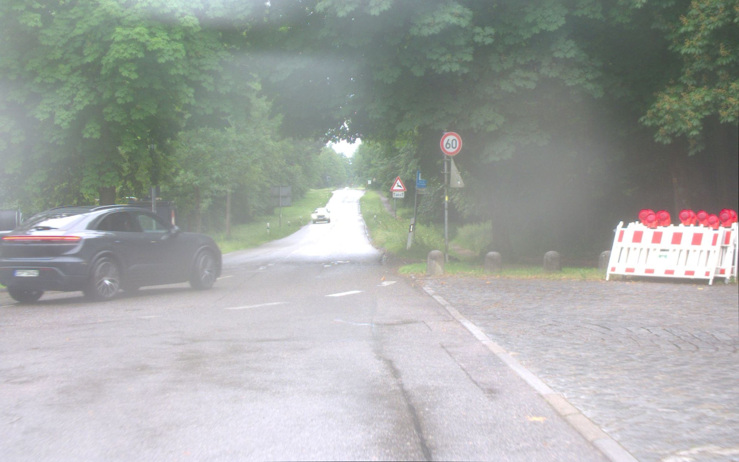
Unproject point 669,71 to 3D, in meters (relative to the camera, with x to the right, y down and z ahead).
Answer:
(8.33, -4.24, 36.27)

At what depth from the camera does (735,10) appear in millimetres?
31149

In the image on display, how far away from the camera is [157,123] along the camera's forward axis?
3718 cm

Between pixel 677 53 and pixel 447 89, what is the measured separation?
24.4ft

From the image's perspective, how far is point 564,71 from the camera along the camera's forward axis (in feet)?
111

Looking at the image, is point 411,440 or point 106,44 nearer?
point 411,440

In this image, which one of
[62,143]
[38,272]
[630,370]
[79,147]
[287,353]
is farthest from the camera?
[62,143]

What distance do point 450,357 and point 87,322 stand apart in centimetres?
665

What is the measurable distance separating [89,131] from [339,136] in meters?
8.17

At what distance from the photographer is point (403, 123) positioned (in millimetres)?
38119

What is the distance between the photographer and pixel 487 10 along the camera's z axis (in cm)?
4090

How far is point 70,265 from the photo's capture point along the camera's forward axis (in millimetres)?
21327

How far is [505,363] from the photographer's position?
40.8 ft

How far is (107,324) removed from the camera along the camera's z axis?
17404 mm

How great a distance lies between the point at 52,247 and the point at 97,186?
1488cm

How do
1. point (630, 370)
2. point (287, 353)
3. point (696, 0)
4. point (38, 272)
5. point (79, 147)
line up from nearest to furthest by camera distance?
point (630, 370) → point (287, 353) → point (38, 272) → point (696, 0) → point (79, 147)

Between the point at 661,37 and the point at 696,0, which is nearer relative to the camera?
the point at 696,0

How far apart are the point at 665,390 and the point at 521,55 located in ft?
82.1

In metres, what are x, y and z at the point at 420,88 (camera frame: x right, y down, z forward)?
(1.42, -3.67, 35.34)

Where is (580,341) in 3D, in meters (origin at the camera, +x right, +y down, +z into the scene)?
(2.35, 1.26, 14.54)

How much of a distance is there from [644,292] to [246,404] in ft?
42.4

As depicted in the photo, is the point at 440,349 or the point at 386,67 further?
the point at 386,67

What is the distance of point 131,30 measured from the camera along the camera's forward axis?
3343cm
